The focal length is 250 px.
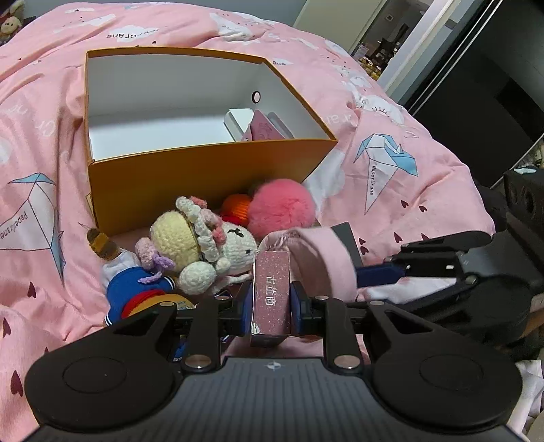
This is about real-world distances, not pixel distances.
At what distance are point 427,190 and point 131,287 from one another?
0.422 meters

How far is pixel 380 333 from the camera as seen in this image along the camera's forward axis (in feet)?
0.237

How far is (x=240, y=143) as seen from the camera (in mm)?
224

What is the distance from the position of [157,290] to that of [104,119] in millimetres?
294

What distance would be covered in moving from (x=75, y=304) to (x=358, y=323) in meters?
0.240

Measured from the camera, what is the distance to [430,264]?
172 mm

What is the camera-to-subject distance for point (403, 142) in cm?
38.5

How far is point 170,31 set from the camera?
0.478 meters

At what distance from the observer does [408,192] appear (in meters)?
0.364

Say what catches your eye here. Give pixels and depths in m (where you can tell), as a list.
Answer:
- orange container (204, 176): 0.239 m
- sailor plush (136, 288): 0.173 m
- crochet doll (200, 238): 0.197 m
- pink pom-pom (282, 207): 0.276 m
- pink bedspread (408, 203): 0.359 m
- dark doorway (476, 102)

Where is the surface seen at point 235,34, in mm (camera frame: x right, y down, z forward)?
(-130, -663, 677)

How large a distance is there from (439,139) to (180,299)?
213.1cm

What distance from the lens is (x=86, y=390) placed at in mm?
39

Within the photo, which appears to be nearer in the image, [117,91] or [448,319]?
[448,319]

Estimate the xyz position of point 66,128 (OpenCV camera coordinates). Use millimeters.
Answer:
(-267, -129, 226)

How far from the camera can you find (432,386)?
43 millimetres

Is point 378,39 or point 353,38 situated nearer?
point 353,38

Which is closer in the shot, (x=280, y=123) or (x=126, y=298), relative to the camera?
(x=126, y=298)
